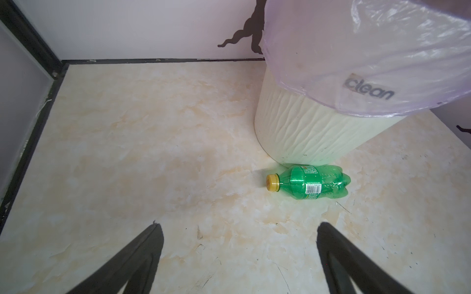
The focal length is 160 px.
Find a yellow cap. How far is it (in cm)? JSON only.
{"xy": [272, 178], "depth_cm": 30.9}
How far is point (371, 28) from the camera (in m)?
0.133
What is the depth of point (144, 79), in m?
0.450
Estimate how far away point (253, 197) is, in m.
0.332
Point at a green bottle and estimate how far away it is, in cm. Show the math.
Position in the image: (309, 182)
Opposite edges: (266, 182), (350, 181)
Apparent size = √((350 - 266)² + (182 - 181)²) = 84 px
True size ≈ 16.5 cm
Depth = focal length · true size / apparent size = 160 · 16.5 / 84 = 31.4 cm
